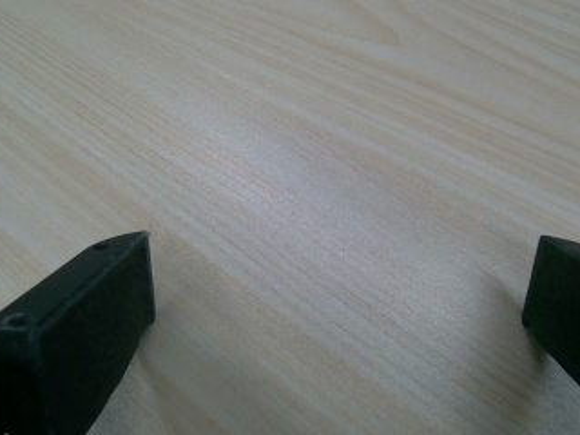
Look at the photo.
camera range to the point at (x=430, y=171):
11.7 centimetres
the point at (x=303, y=397) depth value:
9.0 centimetres
distance camera to the point at (x=274, y=205):
11.3 centimetres
